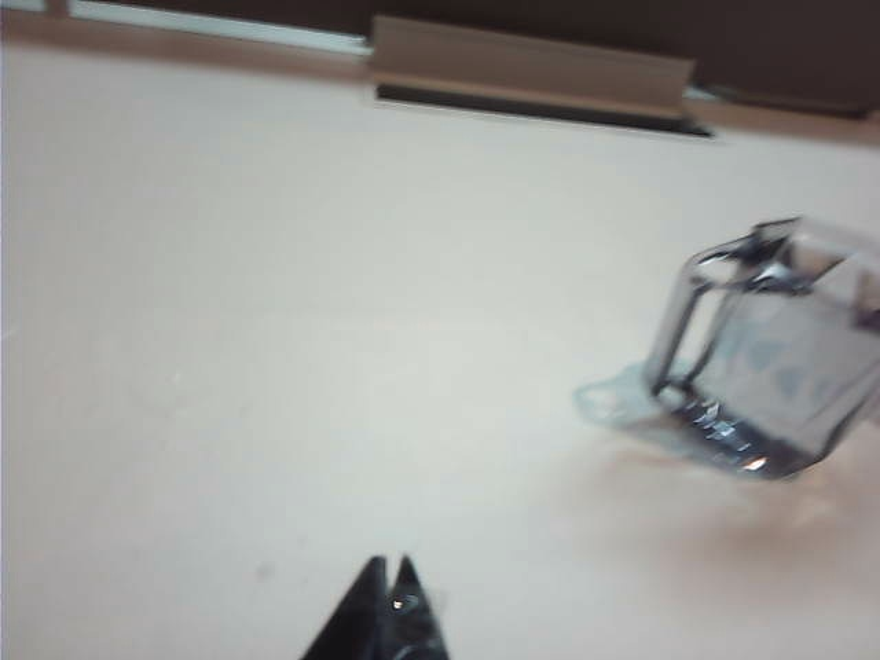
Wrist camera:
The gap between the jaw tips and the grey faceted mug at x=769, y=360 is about twenty-two centimetres.
